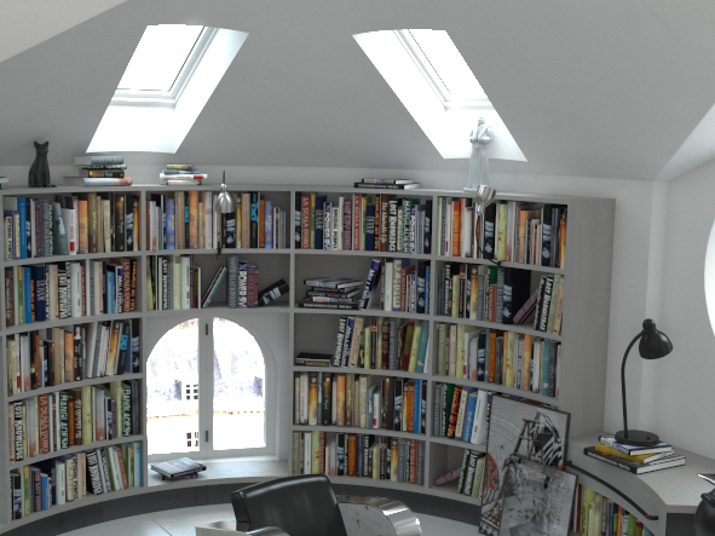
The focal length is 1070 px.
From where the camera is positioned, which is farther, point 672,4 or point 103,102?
point 103,102

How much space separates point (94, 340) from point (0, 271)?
0.81 m

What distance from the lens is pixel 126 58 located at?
5688 millimetres

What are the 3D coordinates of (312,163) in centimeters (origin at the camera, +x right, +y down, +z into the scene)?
(-29, -68, 703)

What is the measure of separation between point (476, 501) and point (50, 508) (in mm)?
2560

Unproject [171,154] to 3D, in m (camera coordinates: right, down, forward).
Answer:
(-1.17, -0.72, 6.76)

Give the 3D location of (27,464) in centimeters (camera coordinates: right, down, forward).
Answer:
(-189, 112, 612)

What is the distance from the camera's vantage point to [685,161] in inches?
220

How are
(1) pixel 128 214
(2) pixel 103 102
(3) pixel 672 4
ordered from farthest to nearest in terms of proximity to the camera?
(1) pixel 128 214
(2) pixel 103 102
(3) pixel 672 4

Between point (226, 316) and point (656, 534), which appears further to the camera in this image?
point (226, 316)

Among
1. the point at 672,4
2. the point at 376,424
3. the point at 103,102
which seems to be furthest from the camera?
the point at 376,424

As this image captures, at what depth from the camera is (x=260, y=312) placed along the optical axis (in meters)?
7.17

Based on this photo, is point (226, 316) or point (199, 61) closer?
point (199, 61)

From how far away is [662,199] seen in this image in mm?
5922

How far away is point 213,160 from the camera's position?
6.92 meters

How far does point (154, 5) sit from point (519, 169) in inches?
96.5

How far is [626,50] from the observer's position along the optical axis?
4715 mm

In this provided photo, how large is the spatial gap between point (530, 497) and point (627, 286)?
1.33m

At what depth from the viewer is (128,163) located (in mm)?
6748

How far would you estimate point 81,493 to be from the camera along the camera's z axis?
6.46 meters

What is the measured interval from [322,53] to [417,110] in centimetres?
76

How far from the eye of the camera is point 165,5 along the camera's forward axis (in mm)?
5373

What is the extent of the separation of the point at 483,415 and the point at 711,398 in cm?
140
